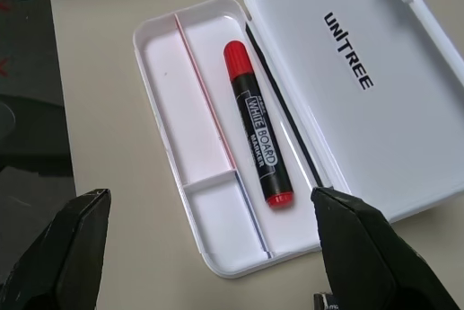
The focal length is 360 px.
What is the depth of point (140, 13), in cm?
28.7
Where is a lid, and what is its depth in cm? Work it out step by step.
Location: (378, 86)
Edge pixels: (291, 112), (446, 37)
Span in pixels = sqrt((446 - 291)**2 + (112 - 37)**2) = 172 px
Actual span ~ 9.2 cm
Distance from the camera = focal length * actual span / span in pixels = 360 * 9.2 / 172 = 19.3 cm
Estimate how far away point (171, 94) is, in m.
0.26
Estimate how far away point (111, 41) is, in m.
0.28
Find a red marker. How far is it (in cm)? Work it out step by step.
Location: (274, 177)
Edge pixels: (244, 128), (269, 120)
Span in pixels = sqrt((269 - 244)**2 + (128 - 120)**2) = 26 px
Actual span ~ 1.7 cm
Distance from the camera = focal length * actual span / span in pixels = 360 * 1.7 / 26 = 23.5 cm
